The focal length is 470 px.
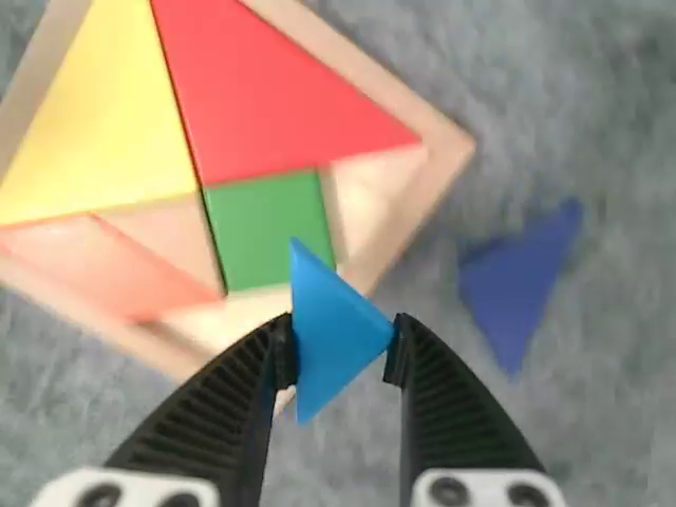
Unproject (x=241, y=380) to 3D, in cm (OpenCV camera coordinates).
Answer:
(-2.2, 2.7, 10.0)

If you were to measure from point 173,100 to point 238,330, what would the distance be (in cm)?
7.8

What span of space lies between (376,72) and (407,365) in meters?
0.09

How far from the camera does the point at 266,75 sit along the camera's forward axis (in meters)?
0.14

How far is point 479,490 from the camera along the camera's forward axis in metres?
0.07

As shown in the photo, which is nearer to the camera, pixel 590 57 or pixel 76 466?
pixel 590 57

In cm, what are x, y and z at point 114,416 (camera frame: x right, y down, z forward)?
(-8.7, 6.1, 17.8)

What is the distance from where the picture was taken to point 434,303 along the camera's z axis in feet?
0.56

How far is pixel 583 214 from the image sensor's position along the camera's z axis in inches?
6.47

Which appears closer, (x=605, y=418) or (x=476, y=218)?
(x=476, y=218)

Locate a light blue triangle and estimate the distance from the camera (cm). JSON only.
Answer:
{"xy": [333, 329], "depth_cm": 11.8}

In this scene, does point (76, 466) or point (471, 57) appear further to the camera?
point (76, 466)

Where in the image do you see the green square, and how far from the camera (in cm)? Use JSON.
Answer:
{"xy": [269, 226], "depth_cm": 15.0}

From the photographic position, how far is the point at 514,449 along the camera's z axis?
0.273ft

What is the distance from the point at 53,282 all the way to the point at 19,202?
0.03 m

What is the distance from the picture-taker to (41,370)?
172mm

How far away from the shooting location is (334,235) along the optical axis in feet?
0.53

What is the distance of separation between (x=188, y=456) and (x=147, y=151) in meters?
0.10

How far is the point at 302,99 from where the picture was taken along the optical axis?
0.14 m
